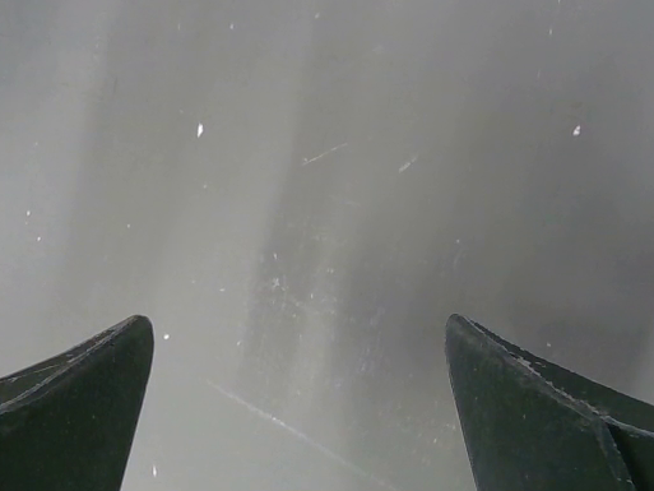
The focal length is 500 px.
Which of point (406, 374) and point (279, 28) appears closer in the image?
point (406, 374)

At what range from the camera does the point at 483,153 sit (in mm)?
182

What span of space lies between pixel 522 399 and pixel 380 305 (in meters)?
0.102

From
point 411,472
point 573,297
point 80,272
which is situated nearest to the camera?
point 573,297

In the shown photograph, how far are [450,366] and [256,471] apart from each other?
0.404 ft

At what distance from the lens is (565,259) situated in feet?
0.548

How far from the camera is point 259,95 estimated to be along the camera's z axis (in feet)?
0.764

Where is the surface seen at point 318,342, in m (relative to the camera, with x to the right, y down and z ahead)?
(-0.004, 0.041, 0.211)

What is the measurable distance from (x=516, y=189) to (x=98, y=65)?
24.8cm

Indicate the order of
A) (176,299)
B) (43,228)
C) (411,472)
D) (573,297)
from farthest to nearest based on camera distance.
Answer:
(43,228) > (176,299) > (411,472) > (573,297)

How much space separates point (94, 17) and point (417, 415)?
11.29 inches

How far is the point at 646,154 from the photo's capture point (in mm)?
157

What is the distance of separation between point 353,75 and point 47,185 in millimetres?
218

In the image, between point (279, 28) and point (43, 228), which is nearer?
point (279, 28)

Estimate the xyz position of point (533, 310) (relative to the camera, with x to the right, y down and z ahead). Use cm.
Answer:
(7.0, 2.2, 17.1)

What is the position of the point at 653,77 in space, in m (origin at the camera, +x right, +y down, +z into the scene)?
(0.101, -0.052, 0.157)

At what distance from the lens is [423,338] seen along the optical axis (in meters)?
0.189

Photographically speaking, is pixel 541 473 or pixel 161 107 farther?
pixel 161 107

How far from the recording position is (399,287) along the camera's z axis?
0.195 metres

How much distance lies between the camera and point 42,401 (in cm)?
8.4

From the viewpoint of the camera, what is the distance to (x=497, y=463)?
10.9cm

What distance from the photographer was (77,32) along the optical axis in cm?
30.4

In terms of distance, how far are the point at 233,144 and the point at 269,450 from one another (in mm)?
143
